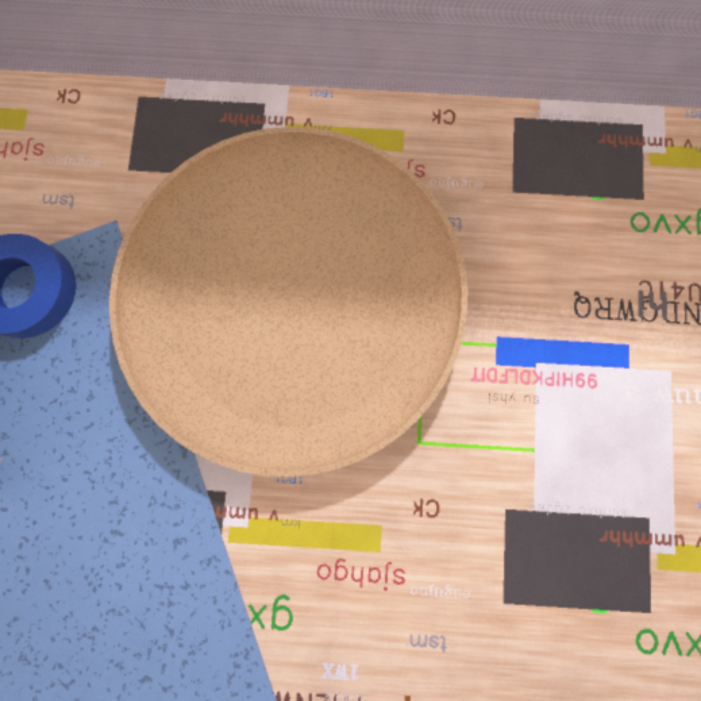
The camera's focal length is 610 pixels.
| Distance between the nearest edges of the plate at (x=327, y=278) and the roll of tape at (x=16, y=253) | 3 cm |
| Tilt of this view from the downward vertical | 8° |
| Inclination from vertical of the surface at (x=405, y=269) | 90° |
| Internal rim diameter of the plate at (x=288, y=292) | 21 cm |
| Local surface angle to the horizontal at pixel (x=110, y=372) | 0° |
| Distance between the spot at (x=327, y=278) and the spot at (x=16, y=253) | 19 cm |
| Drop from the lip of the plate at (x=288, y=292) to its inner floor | 2 cm |
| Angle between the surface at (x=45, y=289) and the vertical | 90° |
